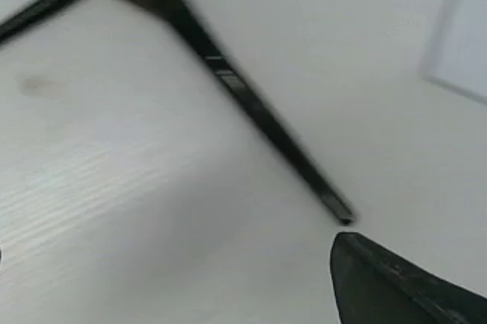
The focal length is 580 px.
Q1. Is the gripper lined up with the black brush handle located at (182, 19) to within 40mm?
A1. no

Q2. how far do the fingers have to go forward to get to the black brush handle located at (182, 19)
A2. 18.1cm

